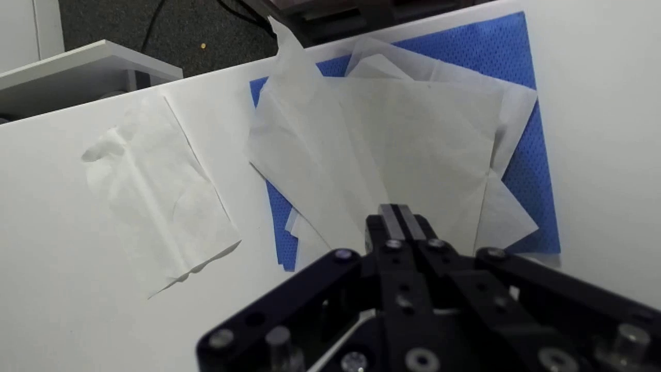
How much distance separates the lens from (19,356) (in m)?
0.500

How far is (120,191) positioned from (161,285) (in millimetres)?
124

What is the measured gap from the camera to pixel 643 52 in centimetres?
26.1

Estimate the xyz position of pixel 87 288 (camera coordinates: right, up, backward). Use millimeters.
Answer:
(-304, -131, -451)

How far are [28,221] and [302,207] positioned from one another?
40.9 centimetres

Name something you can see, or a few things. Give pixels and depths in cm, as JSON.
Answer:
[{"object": "top white napkin", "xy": [351, 150], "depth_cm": 31.9}, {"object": "blue placemat", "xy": [531, 186], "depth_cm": 28.2}, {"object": "loose napkin", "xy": [160, 197], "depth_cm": 40.7}, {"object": "dark floor", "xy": [206, 56], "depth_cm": 143.1}, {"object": "desk", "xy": [609, 129], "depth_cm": 26.9}]

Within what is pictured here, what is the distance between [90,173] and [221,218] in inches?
7.73

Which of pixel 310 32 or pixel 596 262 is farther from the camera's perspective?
pixel 310 32

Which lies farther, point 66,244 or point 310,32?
point 310,32

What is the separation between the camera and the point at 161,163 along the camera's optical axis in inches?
15.95

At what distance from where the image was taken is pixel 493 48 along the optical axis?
287 mm

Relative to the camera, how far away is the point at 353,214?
0.319 metres

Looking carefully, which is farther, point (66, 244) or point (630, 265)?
point (66, 244)

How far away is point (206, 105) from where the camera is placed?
1.258 feet

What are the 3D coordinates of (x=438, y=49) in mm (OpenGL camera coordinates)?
(97, 117, -303)

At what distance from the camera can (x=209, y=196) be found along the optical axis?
1.268ft

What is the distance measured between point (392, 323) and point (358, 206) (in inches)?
9.30

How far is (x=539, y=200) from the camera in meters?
0.281
